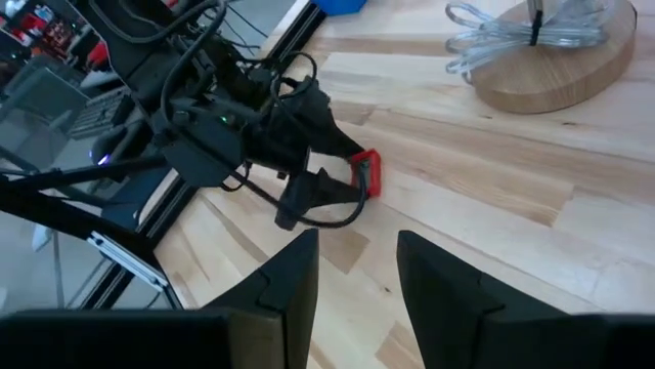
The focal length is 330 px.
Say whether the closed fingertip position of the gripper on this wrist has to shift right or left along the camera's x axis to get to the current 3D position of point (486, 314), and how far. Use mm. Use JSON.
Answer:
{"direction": "right", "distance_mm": 17}

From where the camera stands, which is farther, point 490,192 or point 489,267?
point 490,192

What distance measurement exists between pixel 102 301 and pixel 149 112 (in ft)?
1.581

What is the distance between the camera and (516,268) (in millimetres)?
278

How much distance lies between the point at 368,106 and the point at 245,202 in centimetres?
25.0

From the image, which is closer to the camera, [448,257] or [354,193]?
[448,257]

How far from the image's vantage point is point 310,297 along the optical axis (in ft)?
0.287

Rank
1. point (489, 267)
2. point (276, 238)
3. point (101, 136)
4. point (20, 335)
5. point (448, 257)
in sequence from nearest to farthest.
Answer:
point (20, 335) → point (448, 257) → point (489, 267) → point (276, 238) → point (101, 136)

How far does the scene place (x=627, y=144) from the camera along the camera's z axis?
276mm

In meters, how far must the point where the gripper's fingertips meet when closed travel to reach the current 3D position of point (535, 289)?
0.228

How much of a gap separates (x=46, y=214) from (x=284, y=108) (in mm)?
448

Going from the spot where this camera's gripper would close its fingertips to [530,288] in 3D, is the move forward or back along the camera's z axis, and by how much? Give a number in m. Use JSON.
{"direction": "forward", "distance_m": 0.156}

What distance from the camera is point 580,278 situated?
9.84 inches

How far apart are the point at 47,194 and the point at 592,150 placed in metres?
0.705

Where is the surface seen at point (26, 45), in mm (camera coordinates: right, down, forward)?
(-2994, -1396, 3264)

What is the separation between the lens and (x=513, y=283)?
10.78 inches

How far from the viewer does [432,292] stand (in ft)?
0.252

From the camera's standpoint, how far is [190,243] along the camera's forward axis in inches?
22.74

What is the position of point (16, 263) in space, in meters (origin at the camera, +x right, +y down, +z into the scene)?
(-2.786, 0.694, 2.943)

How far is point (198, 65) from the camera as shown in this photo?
316 millimetres

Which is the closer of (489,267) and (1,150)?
(489,267)

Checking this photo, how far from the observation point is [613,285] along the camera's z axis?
9.35 inches

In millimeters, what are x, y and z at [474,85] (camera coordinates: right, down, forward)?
(165, -113, 371)

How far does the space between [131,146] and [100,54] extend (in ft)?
1.297

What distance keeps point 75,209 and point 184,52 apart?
397mm

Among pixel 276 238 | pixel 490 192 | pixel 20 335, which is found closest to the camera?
pixel 20 335

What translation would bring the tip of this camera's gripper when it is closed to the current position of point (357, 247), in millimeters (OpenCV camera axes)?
(24, 51, 269)
